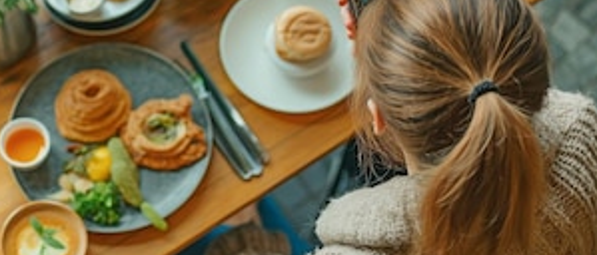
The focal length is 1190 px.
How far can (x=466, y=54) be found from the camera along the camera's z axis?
1611 millimetres

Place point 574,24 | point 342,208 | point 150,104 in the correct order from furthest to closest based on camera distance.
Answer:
point 574,24 → point 150,104 → point 342,208

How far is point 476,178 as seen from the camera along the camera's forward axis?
61.9 inches

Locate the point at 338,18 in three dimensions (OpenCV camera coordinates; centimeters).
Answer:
(8, -22, 237)

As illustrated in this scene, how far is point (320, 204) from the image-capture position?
2.96 meters

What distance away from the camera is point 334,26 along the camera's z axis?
7.71ft

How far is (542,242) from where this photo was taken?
5.83 ft

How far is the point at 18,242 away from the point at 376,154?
2.15 feet

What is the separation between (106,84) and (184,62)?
18cm

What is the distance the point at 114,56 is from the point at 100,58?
27 millimetres

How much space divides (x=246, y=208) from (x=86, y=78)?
447 millimetres

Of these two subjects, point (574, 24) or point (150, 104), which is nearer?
point (150, 104)

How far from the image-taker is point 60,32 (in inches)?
90.8

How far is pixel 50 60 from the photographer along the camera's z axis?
2272 millimetres

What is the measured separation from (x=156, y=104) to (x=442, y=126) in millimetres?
753

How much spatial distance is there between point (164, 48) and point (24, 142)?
33 centimetres

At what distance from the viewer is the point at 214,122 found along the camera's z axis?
2.26 metres

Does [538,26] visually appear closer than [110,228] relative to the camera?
Yes

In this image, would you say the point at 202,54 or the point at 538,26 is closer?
the point at 538,26

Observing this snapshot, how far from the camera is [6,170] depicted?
218 centimetres

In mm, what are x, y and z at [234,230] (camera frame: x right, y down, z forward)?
(-125, 201, 2322)

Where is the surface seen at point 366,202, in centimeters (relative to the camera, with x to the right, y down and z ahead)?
(10, 11, 182)

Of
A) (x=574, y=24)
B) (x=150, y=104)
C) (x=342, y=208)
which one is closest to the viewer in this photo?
(x=342, y=208)
